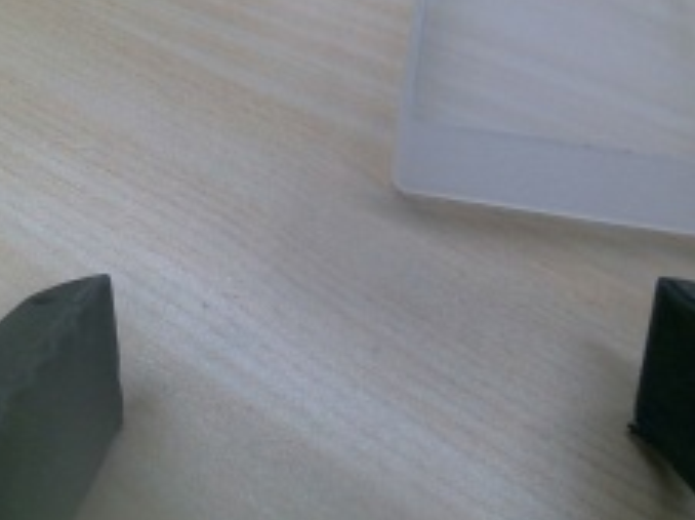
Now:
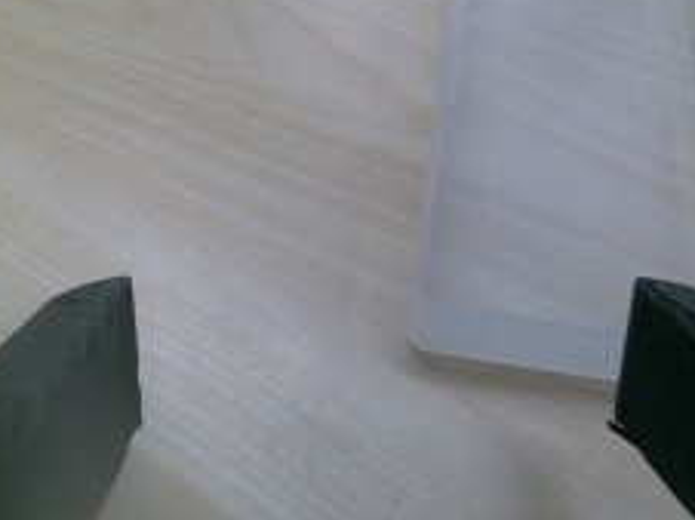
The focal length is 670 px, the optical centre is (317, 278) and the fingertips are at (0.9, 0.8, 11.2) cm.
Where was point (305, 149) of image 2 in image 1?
out of view
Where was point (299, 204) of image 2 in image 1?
[272, 47]
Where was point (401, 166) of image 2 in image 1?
[384, 9]
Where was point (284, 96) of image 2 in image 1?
out of view
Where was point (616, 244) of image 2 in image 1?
[620, 85]
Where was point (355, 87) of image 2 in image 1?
out of view
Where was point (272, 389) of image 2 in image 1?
[239, 234]
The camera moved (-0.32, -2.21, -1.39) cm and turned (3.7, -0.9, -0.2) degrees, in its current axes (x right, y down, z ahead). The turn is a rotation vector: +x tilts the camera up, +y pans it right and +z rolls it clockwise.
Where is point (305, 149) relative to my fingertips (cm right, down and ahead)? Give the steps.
Match in image 1: out of view, so can't triangulate
Depth ≈ 16.6 cm
Right of the camera = (x - centre x) · depth / focal length = (305 - 317) · 16.6 / 670 = -0.3 cm
Down from the camera = (y - centre y) · depth / focal length = (149 - 278) · 16.6 / 670 = -3.2 cm
From the fingertips = (right, down, depth) - fingertips = (-0.3, -3.2, 16.6) - (0.9, 0.8, 11.2) = (-1.2, -4.0, 5.4) cm
Would the fingertips close on that exact spot? no
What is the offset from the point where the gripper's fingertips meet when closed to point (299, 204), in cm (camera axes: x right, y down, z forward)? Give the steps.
Match in image 1: (272, 47)
Lens distortion: small
Without the rotation = (272, 47) rotated by (-3.7, 0.9, 0.2) degrees = (284, 94)
Shift in y = 94 - 204 = -110 px
Pixels from centre = 94 - 278 = -184 px
Depth = (focal length · move down - pixels from centre · move ahead) / shift = (670 · (-2.21) - (-184) · (-1.39)) / (-110) = (-1480.7 - 255.76) / (-110) = -1736.46 / (-110) = 15.8 cm
Right of the camera = (x - centre x) · depth / focal length = (299 - 317) · 15.8 / 670 = -0.4 cm
Down from the camera = (y - centre y) · depth / focal length = (204 - 278) · 15.8 / 670 = -1.7 cm
From the fingertips = (right, down, depth) - fingertips = (-0.4, -1.7, 15.8) - (0.9, 0.8, 11.2) = (-1.3, -2.5, 4.6) cm
Would the fingertips close on that exact spot? no
